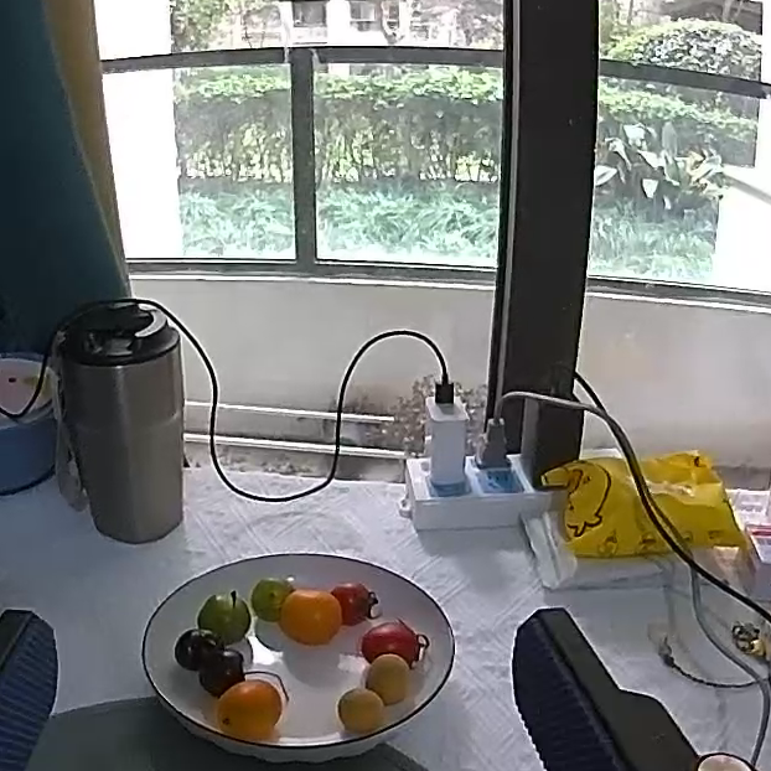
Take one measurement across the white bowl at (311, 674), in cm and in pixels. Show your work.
Physical span ≈ 17.6 cm
Opposite edges: (144, 658), (453, 658)
Apparent span = 453 − 144 = 309 px
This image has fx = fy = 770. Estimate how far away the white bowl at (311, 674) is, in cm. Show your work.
Distance = focal length × physical span ÷ apparent span = 770 × 17.6 ÷ 309 = 43.9 cm
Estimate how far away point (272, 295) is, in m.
2.094
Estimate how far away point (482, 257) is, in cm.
205.8
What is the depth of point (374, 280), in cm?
204.1
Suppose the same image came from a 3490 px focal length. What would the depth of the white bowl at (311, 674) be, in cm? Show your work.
Distance = focal length × physical span ÷ apparent span = 3490 × 17.6 ÷ 309 = 198.8 cm
